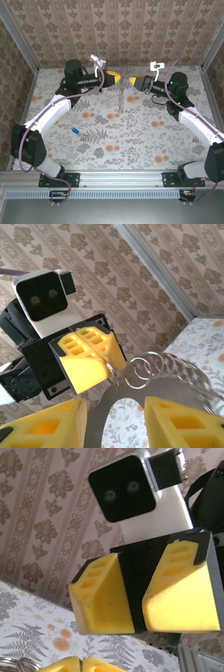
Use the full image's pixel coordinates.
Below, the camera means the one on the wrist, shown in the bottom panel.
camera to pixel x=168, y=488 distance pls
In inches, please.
About 7.6 inches.

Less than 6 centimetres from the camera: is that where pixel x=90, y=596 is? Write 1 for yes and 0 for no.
0

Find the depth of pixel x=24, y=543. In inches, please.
About 29.3 inches.

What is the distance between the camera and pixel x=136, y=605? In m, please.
About 0.196 metres.

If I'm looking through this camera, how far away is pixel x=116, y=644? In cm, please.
About 67.8 centimetres.

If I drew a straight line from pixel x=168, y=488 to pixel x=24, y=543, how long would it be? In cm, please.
About 62.2 centimetres.

